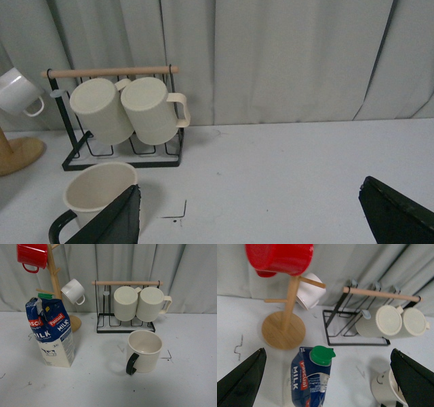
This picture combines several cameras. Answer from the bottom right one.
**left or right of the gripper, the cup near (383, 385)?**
Right

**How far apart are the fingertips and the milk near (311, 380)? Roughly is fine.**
11 centimeters

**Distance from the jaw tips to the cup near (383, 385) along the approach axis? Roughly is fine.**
16 centimeters

